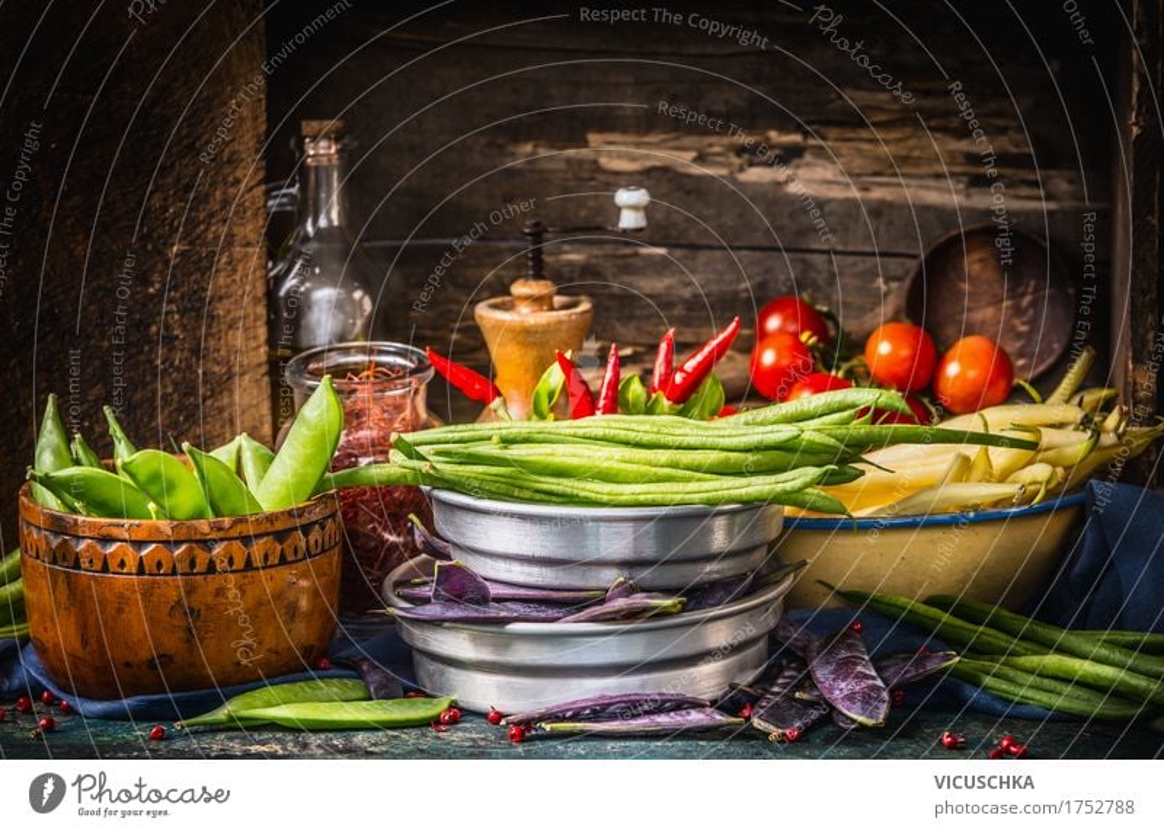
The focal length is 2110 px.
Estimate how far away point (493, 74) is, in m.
1.41
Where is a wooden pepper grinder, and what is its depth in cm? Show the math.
Location: (543, 310)
Edge pixels: (496, 383), (622, 188)
Size in the image = sqrt((622 - 496)^2 + (383 - 188)^2) = 232 px
True size ≈ 13.1 cm
Depth = focal length * true size / size in the image = 2110 * 13.1 / 232 = 119.1 cm
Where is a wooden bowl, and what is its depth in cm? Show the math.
Location: (178, 597)
Edge pixels: (26, 606), (338, 588)
Size in the image = sqrt((338 - 26)^2 + (606 - 588)^2) = 313 px
True size ≈ 13.6 cm
Depth = focal length * true size / size in the image = 2110 * 13.6 / 313 = 91.7 cm
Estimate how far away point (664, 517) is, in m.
0.91
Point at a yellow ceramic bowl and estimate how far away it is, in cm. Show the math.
Location: (934, 552)
Edge pixels: (780, 558), (1071, 540)
Size in the image = sqrt((1071 - 780)^2 + (558 - 540)^2) = 292 px
True size ≈ 14.0 cm
Depth = focal length * true size / size in the image = 2110 * 14.0 / 292 = 101.2 cm
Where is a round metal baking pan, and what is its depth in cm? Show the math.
Location: (590, 654)
Edge pixels: (415, 659), (767, 645)
Size in the image = sqrt((767 - 415)^2 + (659 - 645)^2) = 352 px
True size ≈ 15.4 cm
Depth = focal length * true size / size in the image = 2110 * 15.4 / 352 = 92.3 cm
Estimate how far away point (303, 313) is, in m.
1.25
